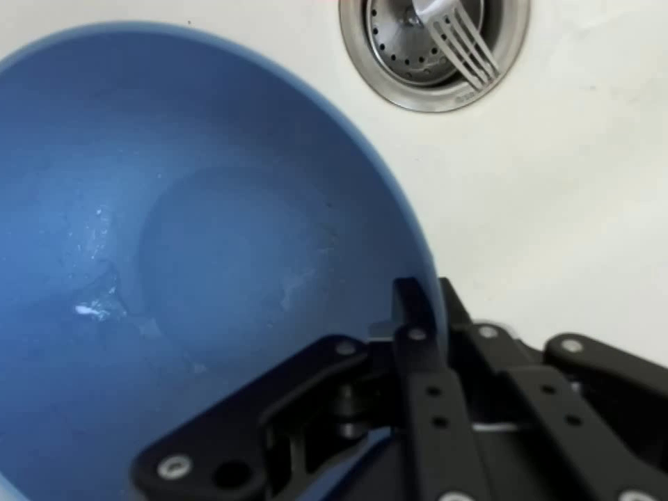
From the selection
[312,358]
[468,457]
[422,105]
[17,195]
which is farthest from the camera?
[422,105]

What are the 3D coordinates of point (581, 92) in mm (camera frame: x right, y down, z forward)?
(154, -99, 319)

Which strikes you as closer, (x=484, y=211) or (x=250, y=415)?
(x=250, y=415)

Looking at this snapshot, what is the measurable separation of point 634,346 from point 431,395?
1.069 feet

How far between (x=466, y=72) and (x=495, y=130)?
0.131 ft

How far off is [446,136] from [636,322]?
0.189 metres

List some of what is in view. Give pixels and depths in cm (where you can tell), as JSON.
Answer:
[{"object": "drain", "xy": [370, 55], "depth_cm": 30.1}, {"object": "fork", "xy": [460, 44], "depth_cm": 30.6}, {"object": "blue bowl", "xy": [162, 229]}]

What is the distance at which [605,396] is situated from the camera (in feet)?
0.366

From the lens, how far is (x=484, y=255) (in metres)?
0.334

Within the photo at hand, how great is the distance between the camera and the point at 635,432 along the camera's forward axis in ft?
0.355

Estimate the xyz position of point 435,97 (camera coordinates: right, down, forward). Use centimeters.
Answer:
(6.1, -9.3, 31.0)

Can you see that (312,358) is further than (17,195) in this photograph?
No

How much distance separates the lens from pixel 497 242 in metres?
0.334

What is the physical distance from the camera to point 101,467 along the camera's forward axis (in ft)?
0.666

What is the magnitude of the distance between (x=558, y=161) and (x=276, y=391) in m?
0.285

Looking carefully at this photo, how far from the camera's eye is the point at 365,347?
123 mm

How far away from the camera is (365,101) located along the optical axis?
305mm

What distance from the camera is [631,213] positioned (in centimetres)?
34.0
